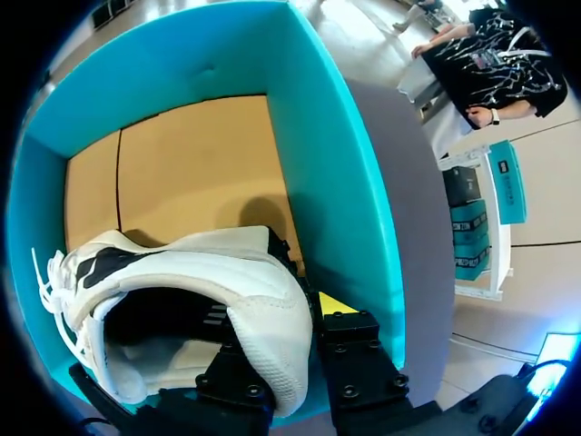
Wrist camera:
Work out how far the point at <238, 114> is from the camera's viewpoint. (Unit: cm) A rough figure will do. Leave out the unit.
19
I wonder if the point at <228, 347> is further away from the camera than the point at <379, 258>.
No.
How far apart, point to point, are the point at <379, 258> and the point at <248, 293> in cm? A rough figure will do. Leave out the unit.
6
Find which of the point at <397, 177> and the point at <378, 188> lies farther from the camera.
point at <397, 177>
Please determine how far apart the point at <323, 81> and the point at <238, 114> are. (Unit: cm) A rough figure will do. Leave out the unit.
15
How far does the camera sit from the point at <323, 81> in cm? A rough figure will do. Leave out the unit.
9
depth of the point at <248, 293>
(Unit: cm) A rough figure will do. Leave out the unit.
7
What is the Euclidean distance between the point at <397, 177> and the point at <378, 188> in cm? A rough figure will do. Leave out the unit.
22
